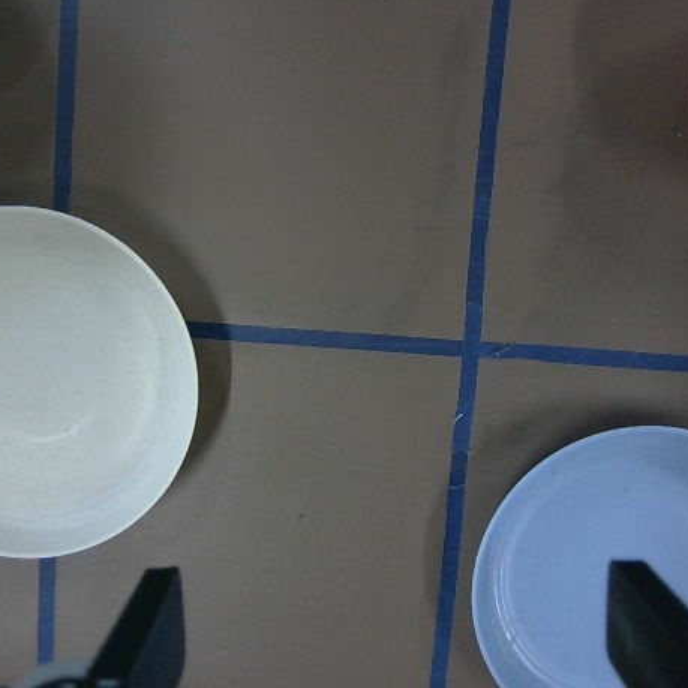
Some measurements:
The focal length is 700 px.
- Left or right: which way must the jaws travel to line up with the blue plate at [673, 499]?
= right
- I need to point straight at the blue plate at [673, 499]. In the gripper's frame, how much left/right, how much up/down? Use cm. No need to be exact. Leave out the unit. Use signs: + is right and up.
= 19, -8
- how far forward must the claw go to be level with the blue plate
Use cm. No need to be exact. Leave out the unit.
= 26
